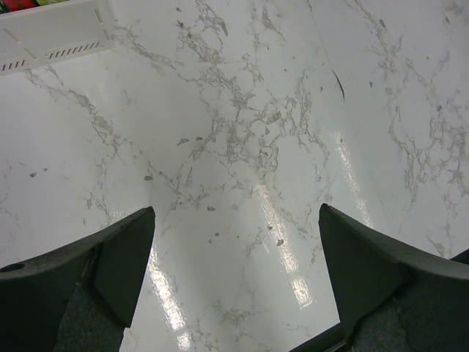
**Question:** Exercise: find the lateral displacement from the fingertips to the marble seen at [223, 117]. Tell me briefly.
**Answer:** Around 0.7 in to the left.

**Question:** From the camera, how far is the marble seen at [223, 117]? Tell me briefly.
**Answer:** I'd say 14.8 in.

